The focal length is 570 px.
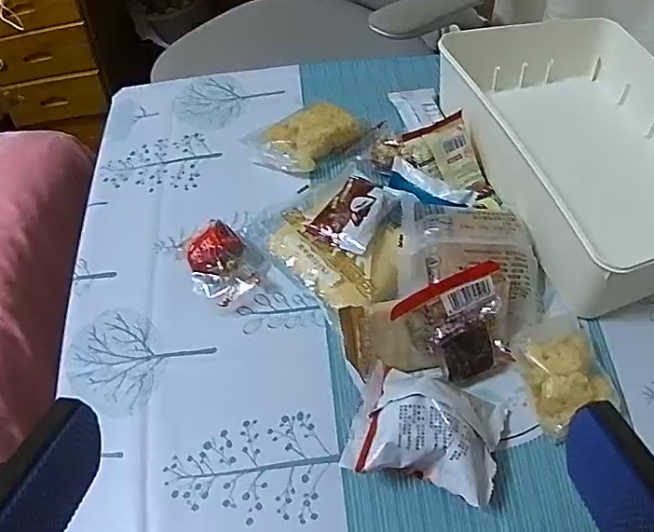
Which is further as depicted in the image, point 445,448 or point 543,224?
point 543,224

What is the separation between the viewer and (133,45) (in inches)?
61.69

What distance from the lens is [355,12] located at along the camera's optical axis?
3.501 ft

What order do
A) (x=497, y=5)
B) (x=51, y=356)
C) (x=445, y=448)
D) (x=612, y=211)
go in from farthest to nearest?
(x=497, y=5), (x=51, y=356), (x=612, y=211), (x=445, y=448)

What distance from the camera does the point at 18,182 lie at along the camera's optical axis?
2.417 feet

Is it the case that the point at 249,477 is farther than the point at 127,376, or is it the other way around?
the point at 127,376

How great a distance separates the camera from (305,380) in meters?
0.433

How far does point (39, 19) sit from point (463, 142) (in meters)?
1.208

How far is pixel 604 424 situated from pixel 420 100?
1.780 ft

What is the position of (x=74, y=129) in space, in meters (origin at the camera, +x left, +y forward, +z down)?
(0.733, 1.524, -0.391)

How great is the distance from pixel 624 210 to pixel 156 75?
0.834 m

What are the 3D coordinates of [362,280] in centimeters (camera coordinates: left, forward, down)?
(-2.8, 44.4, 1.2)

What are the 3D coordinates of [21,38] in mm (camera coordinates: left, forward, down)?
(790, 1251, -581)

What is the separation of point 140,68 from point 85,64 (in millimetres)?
274

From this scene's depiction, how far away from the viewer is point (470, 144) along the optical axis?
524 millimetres

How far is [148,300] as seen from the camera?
0.478 meters

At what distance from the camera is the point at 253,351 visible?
17.63 inches

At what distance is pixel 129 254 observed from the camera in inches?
19.94

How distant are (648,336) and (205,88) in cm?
54.1

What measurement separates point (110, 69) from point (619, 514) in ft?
5.276

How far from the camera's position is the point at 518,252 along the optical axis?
0.437m

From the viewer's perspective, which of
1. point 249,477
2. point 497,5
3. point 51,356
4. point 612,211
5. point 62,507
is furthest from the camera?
point 497,5

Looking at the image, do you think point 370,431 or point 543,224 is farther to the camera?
point 543,224
